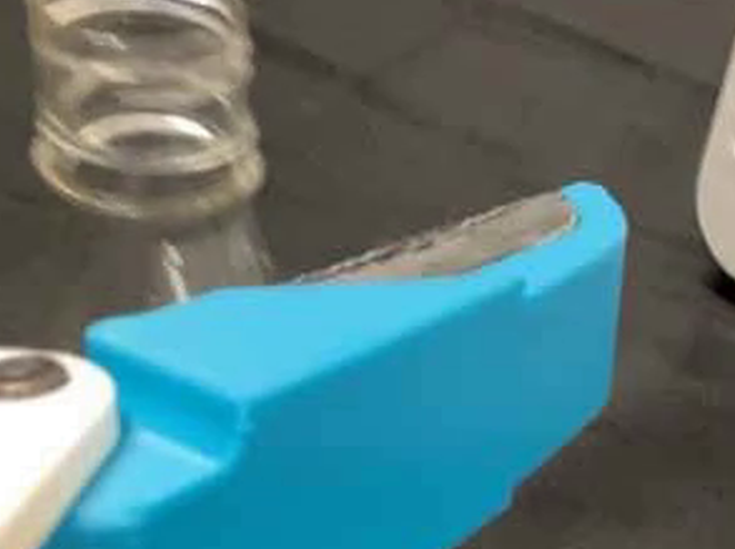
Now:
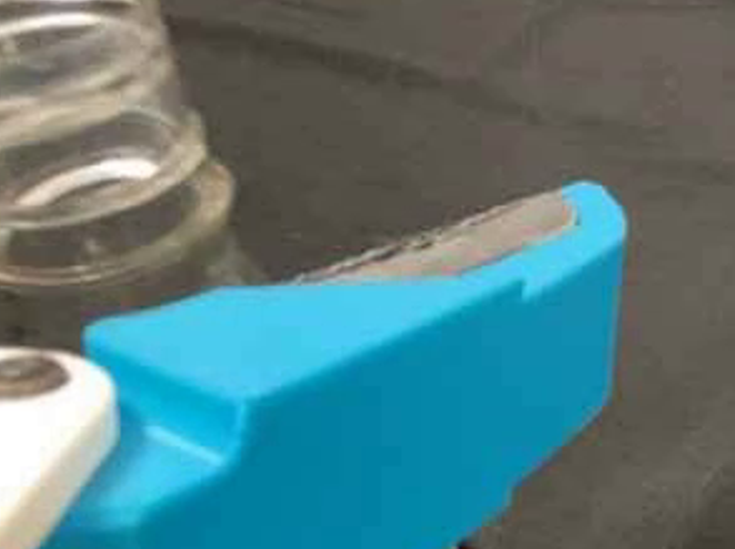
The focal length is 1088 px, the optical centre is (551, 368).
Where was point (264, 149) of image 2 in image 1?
hidden
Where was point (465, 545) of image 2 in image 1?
hidden
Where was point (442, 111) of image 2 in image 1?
[339, 101]
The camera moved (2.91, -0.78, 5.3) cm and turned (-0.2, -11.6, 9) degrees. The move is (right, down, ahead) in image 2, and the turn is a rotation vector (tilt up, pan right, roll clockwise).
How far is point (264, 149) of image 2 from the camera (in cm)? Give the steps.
In image 1: hidden, so can't triangulate
Depth: about 39.8 cm
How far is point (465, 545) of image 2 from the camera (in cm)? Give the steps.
In image 1: hidden, so can't triangulate
Depth: about 24.4 cm
